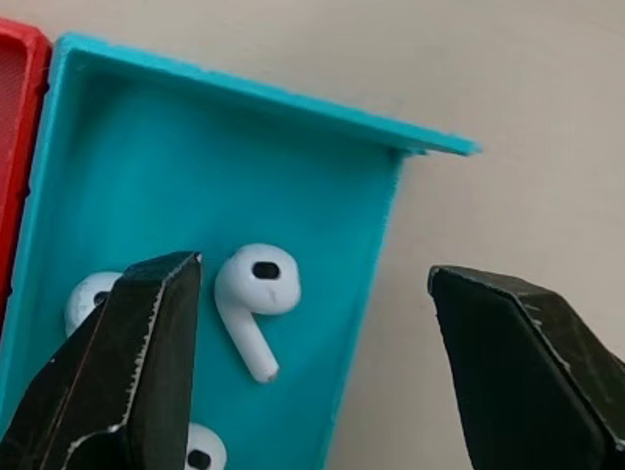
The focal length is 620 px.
The spot at pixel (411, 235) lies at roughly 5.3 inches from the camera.
When the spot at pixel (287, 268) and the spot at pixel (606, 372) are compared by distance to the camera, the closer is the spot at pixel (606, 372).
Ranking the spot at pixel (122, 143) and the spot at pixel (151, 304) by depth, the farther comes out as the spot at pixel (122, 143).
The spot at pixel (287, 268) lies at a distance from the spot at pixel (199, 13) of about 2.1 inches.
The camera depth at the spot at pixel (534, 303) is 3.1 inches.
The picture puts the spot at pixel (199, 13) at a depth of 4.7 inches.
